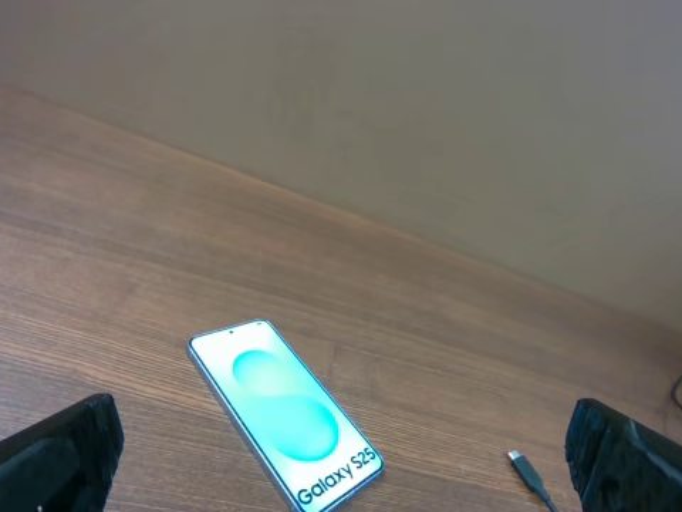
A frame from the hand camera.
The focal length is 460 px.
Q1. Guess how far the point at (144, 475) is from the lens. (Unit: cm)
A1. ~24.3 centimetres

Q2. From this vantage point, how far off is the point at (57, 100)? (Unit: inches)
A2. ~22.4 inches

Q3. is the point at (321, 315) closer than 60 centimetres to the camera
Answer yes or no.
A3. yes

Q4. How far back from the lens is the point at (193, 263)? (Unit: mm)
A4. ~413 millimetres

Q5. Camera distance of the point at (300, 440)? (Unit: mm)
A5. ~289 millimetres

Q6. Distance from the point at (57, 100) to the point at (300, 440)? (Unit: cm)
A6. ~52.6 centimetres

